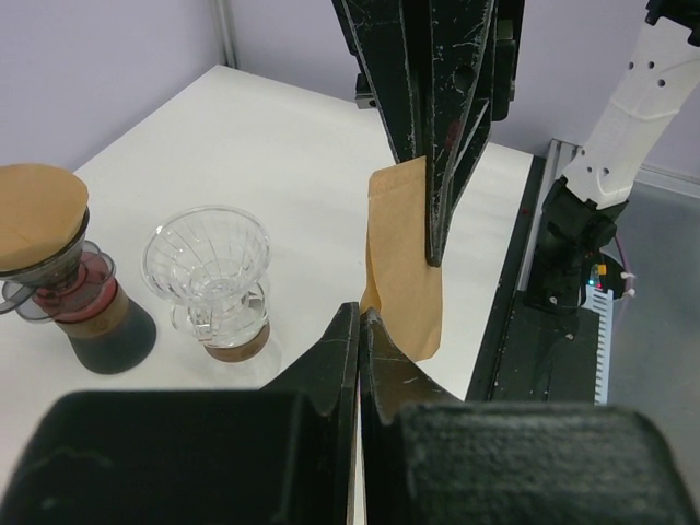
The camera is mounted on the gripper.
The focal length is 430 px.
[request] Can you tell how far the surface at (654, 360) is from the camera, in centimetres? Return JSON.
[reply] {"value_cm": 54.1}
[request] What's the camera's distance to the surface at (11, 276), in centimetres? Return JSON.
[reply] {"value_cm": 33.5}
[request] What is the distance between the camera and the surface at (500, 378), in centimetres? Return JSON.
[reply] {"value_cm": 51.9}
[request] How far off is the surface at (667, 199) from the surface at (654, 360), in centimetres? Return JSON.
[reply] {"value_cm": 34.7}
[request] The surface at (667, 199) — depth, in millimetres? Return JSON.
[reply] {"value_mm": 738}
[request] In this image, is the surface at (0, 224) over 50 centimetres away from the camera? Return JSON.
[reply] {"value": false}
